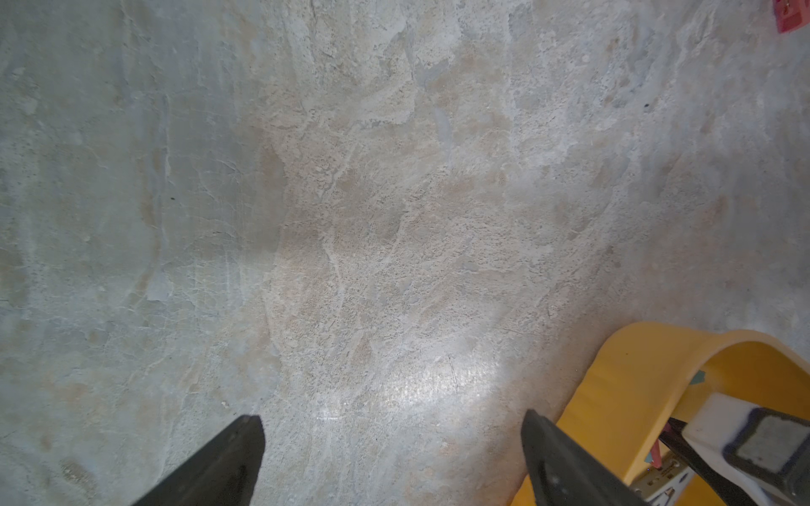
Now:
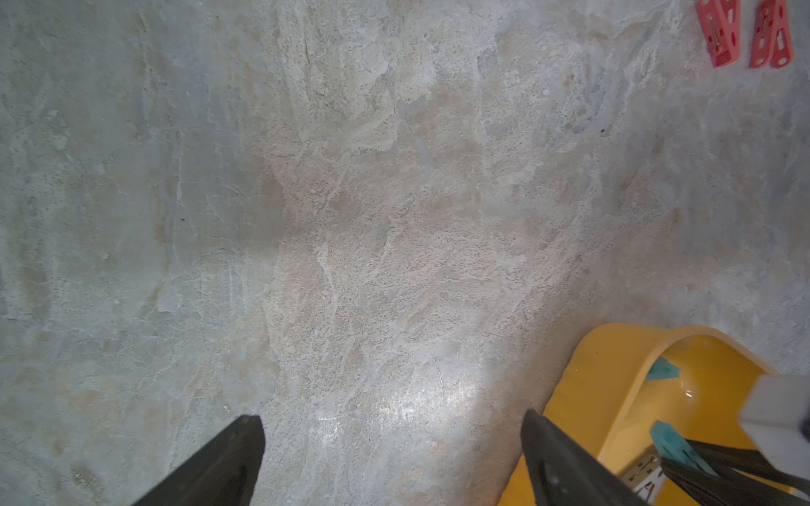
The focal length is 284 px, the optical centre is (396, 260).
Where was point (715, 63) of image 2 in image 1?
[781, 28]
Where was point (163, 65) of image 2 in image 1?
[144, 16]
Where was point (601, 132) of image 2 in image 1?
[645, 107]
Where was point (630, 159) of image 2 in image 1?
[675, 139]
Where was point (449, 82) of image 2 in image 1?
[476, 44]
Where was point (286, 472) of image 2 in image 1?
[289, 470]
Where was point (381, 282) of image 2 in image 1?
[393, 272]
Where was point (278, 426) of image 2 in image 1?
[279, 424]
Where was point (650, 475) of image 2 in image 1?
[671, 481]
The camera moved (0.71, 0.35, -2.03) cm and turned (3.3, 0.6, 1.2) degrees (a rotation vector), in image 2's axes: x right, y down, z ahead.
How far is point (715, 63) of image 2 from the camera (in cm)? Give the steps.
In image 1: (781, 28)
Lens distortion: small, but non-square pixels can throw off triangulation
Depth by eye ≈ 24.9 cm
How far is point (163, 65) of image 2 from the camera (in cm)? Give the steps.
In image 1: (144, 16)
Lens distortion: small, but non-square pixels can throw off triangulation
Depth by eye ≈ 17.9 cm
